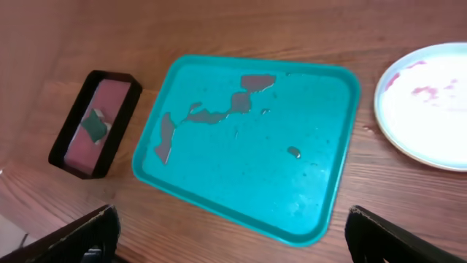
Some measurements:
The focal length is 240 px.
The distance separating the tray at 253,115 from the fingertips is 37 centimeters.
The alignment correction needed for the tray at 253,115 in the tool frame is 4 centimeters right and 9 centimeters down.
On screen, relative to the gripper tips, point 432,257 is lower.
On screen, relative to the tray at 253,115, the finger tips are lower.
